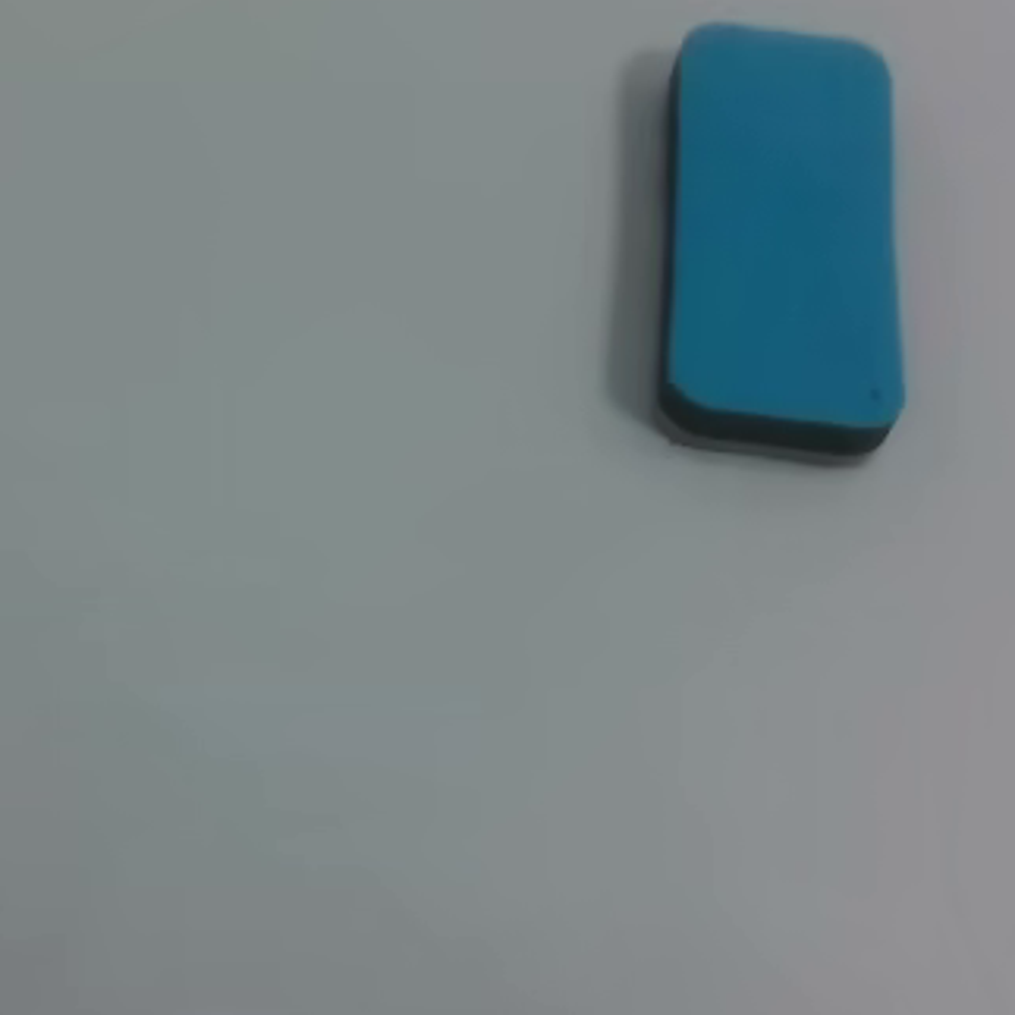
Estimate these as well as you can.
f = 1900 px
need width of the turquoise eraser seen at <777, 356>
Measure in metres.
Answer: Roughly 0.050 metres
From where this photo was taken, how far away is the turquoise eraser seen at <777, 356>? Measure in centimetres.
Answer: Roughly 40.4 centimetres
